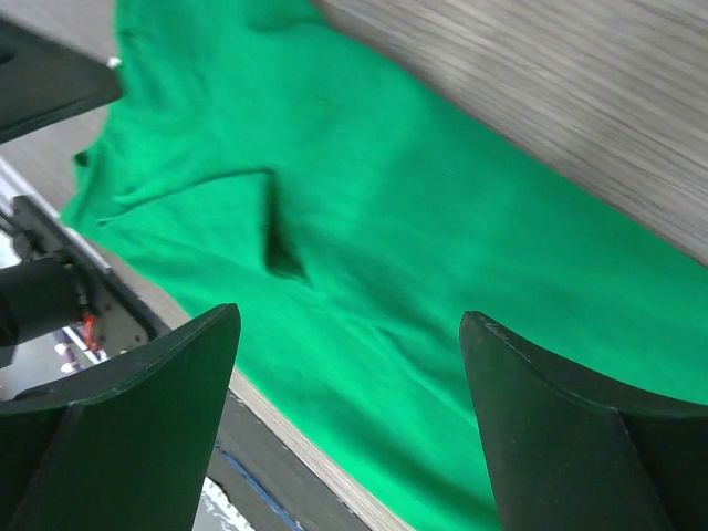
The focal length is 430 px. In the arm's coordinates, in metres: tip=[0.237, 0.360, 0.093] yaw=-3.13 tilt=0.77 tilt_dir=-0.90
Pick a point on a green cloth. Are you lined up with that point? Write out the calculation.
Green cloth: pixel (273, 172)
Where the gripper would land if it went straight down: (418, 271)
Offset right in the picture ≈ -0.075 m
Offset up in the picture ≈ 0.042 m
Picture right, in the arm's axes = (cos(yaw), sin(yaw)) = (cos(-3.13), sin(-3.13)) = (-1.000, -0.012)
Picture up, in the arm's axes = (-sin(yaw), cos(yaw)) = (0.012, -1.000)
Move = offset right · picture right + offset up · picture up = -0.075 · (-1.000, -0.012) + 0.042 · (0.012, -1.000) = (0.076, -0.041) m
Target = tip + move = (0.237, 0.360) + (0.076, -0.041) = (0.313, 0.319) m
Length of the move = √(0.076² + (-0.041)²) = 0.086 m
Lined up (within 0.02 m)? 0.086 ≥ 0.02, so no
